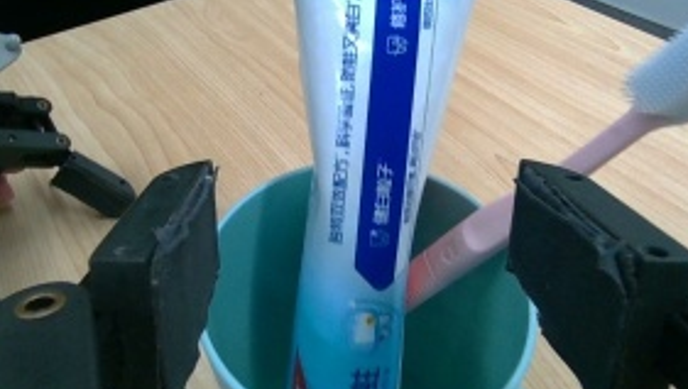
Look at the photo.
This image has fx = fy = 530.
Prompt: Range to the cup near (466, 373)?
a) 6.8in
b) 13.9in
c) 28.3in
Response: a

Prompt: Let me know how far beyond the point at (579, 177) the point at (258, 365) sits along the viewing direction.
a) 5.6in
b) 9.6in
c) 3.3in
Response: c

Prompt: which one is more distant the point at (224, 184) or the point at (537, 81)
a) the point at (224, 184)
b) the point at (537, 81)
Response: b

